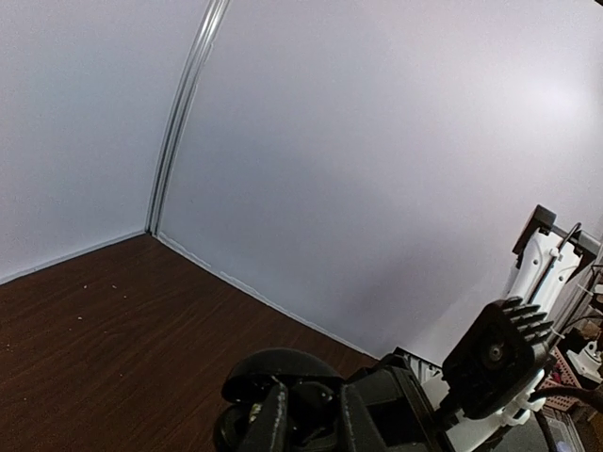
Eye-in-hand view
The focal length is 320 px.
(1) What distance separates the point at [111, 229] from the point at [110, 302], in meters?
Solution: The vector from the point at [111, 229] to the point at [110, 302] has a length of 0.25m.
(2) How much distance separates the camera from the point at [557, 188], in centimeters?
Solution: The estimated depth of the point at [557, 188] from the camera is 51cm.
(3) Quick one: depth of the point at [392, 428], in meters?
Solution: From the viewpoint of this photo, the point at [392, 428] is 0.14m away.
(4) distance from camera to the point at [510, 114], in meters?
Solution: The depth of the point at [510, 114] is 0.51m.
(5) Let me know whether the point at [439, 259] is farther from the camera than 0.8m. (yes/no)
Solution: No
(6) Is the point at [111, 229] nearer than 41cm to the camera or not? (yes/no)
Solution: No
